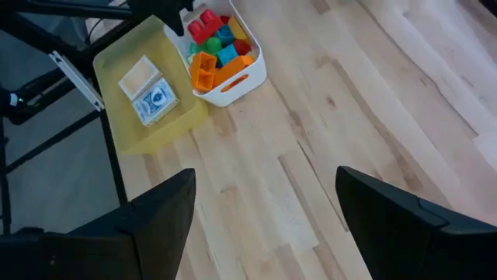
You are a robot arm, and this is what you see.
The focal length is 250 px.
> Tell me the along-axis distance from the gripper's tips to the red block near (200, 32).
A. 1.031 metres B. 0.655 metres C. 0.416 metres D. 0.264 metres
C.
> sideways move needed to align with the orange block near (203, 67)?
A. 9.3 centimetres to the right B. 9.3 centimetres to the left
B.
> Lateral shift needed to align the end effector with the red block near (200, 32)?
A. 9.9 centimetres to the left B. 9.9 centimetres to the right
A.
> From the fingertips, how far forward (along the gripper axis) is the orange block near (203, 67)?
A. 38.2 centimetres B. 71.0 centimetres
A.
